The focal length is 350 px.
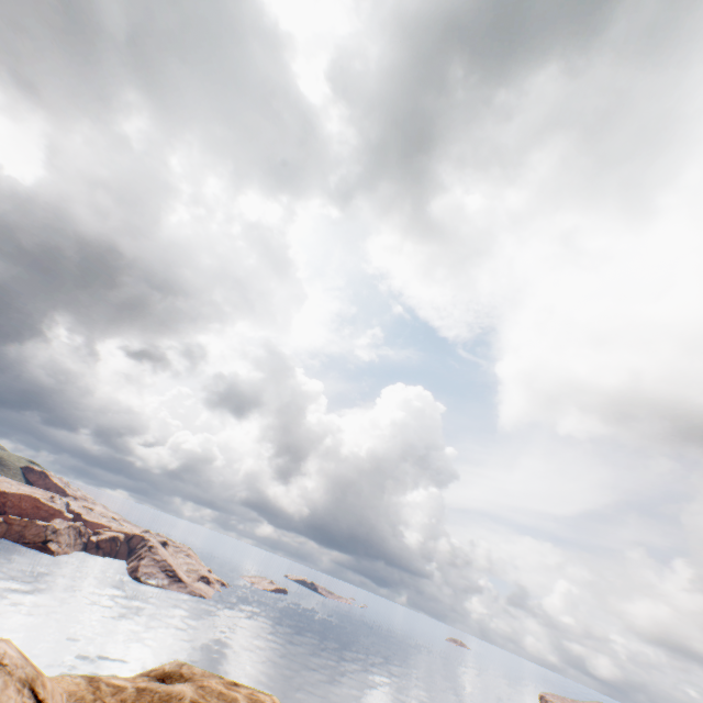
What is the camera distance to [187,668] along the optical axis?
6.28 meters

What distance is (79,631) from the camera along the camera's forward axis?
73062mm

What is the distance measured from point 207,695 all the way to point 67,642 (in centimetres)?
9551

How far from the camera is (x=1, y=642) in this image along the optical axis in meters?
3.53

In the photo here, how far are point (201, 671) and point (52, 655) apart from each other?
87936 millimetres

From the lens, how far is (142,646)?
76.6 metres

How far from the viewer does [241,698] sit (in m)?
5.34

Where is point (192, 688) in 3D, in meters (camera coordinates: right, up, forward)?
(-2.38, -5.05, 5.27)

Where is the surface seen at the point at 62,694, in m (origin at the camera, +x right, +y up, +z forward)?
(-2.85, -3.38, 3.46)

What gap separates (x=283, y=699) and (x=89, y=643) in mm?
42105

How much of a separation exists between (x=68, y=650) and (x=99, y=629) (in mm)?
13944

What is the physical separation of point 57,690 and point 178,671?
140 inches

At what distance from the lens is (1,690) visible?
2854mm

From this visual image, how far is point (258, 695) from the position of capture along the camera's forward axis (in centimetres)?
562

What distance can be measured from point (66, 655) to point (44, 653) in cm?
354

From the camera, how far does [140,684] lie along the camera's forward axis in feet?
16.7

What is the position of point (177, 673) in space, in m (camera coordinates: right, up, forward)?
(-3.02, -5.59, 6.09)

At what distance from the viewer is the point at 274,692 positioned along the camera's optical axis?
257 ft
